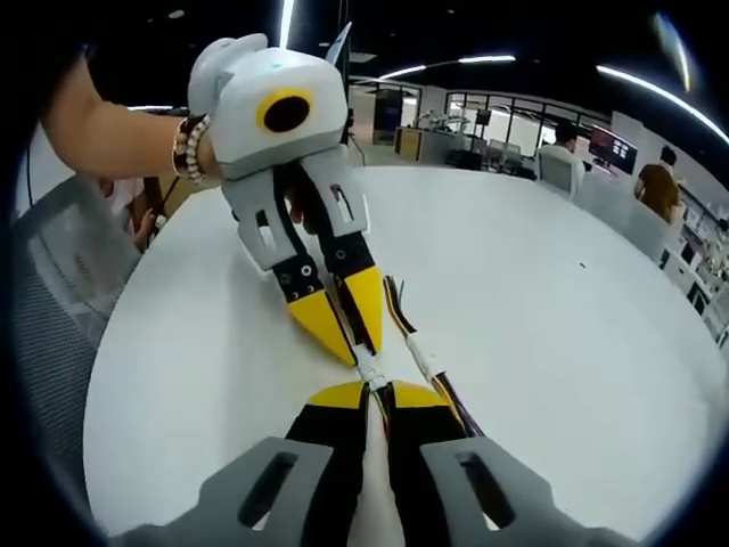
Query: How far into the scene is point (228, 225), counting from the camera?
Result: I'd estimate 0.277 m.
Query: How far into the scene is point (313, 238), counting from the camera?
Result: I'd estimate 0.252 m.
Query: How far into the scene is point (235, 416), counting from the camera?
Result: I'd estimate 0.099 m.
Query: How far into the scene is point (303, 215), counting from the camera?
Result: I'd estimate 0.162 m.
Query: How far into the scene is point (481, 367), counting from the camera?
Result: I'd estimate 0.136 m.
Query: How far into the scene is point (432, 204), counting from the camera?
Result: I'd estimate 0.364 m.
